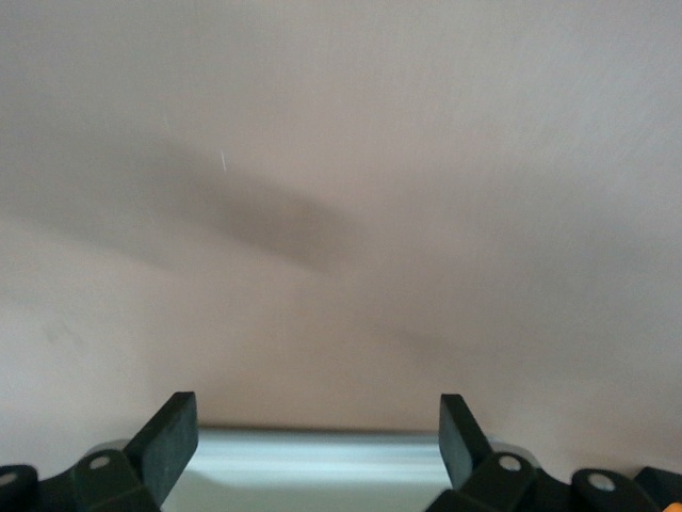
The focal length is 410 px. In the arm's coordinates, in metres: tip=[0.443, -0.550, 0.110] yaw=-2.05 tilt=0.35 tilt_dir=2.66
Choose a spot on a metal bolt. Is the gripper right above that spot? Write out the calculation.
Metal bolt: at (600, 480)
Spot straight below the gripper: (328, 278)
Offset right in the picture ≈ 0.071 m
Offset up in the picture ≈ 0.037 m, after correcting for the viewing angle (in raw pixels, the point is below the landing spot)
Picture right, in the arm's axes = (cos(yaw), sin(yaw)) = (cos(-2.05), sin(-2.05)) = (-0.461, -0.887)
Picture up, in the arm's axes = (-sin(yaw), cos(yaw)) = (0.887, -0.461)
Move = offset right × picture right + offset up × picture up = 0.071 × (-0.461, -0.887) + 0.037 × (0.887, -0.461) = (0.000, -0.080) m
Goal = tip + move = (0.443, -0.550) + (0.000, -0.080) = (0.443, -0.630) m
Length of the move = √(0.000² + (-0.080)²) = 0.080 m
Lined up (within 0.02 m)? 0.080 ≥ 0.02, so no
